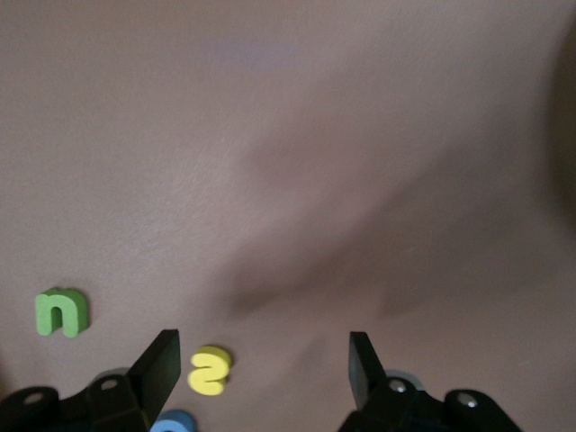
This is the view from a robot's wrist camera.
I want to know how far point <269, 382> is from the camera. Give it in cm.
19.7 cm
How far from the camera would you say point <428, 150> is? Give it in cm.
17.6 cm
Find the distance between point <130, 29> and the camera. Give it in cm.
17.4 cm
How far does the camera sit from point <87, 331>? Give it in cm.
19.7 cm
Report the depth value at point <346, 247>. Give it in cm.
18.4 cm
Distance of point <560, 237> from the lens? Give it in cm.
17.9 cm
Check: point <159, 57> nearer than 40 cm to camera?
Yes
